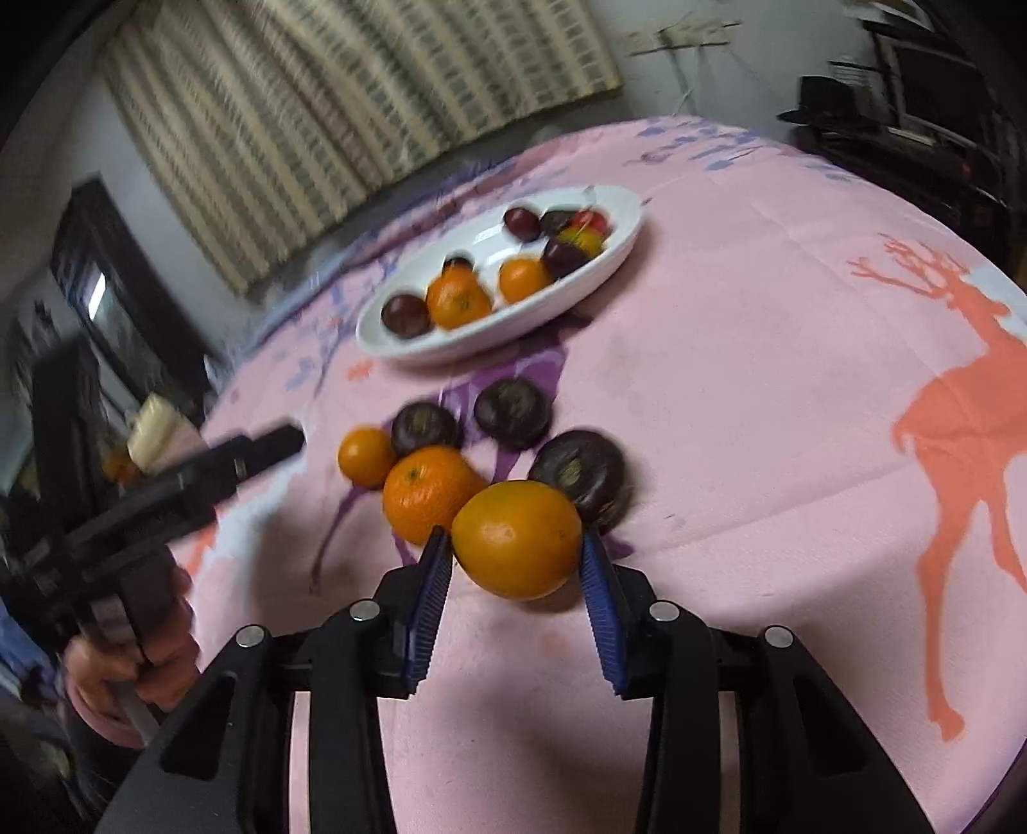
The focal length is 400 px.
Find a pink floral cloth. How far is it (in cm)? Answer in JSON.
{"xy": [796, 354], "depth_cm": 14.5}
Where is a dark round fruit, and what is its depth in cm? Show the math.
Location: (511, 409)
Edges: (490, 436), (538, 389)
Span in the image = sqrt((538 - 490)^2 + (436 - 389)^2) = 67 px
True span: about 3.2 cm
Depth = focal length * true span / span in the image = 400 * 3.2 / 67 = 19.1 cm
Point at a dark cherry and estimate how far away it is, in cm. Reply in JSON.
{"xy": [404, 314], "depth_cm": 28.5}
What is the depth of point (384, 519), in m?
0.202
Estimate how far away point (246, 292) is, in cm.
120.1
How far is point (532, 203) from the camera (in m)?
0.363
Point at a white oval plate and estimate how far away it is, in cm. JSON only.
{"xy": [483, 235], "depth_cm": 38.6}
